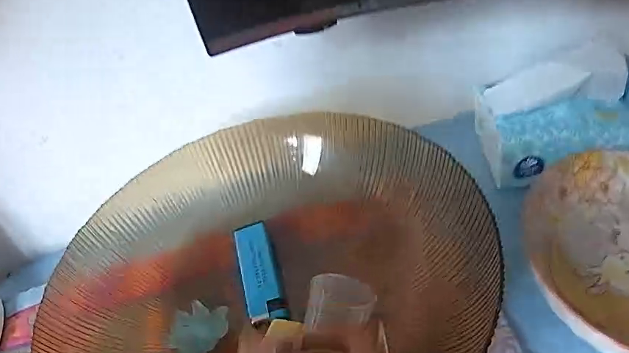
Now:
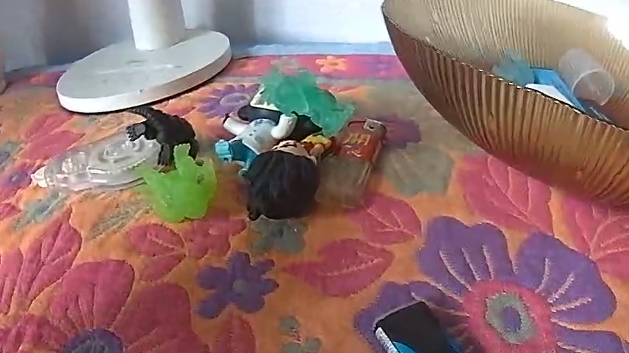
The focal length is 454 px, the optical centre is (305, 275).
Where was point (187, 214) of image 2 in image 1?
out of view
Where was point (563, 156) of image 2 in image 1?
out of view
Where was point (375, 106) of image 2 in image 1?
out of view
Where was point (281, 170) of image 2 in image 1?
out of view
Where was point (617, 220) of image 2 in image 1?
out of view
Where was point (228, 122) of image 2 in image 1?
out of view
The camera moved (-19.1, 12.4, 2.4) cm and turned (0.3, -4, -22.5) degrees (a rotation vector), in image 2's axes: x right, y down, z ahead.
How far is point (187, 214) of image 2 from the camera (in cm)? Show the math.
Match in image 1: out of view, so can't triangulate
Estimated depth: about 20.5 cm
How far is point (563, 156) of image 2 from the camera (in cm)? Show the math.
Match in image 1: out of view, so can't triangulate
Estimated depth: about 16.3 cm
